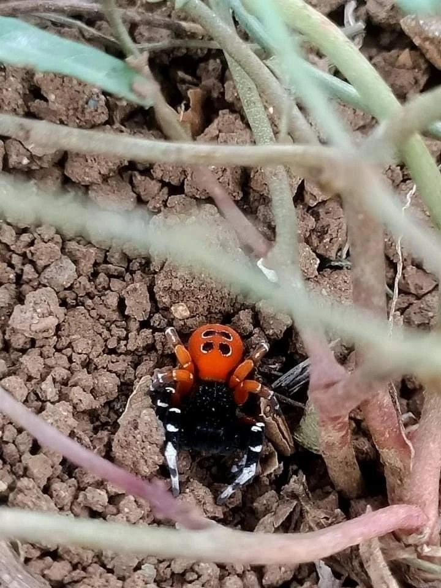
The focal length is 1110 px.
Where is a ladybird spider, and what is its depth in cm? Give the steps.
Pixel: (211, 401)
Edge pixels: (204, 325), (222, 503)
Span in pixels = sqrt((222 - 204)^2 + (503 - 325)^2) = 179 px
Real span ≈ 1.5 cm
Depth = focal length * real span / span in pixels = 1110 * 1.5 / 179 = 9.3 cm
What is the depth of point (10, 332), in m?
0.087
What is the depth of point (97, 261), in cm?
9.2
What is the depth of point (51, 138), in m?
0.056
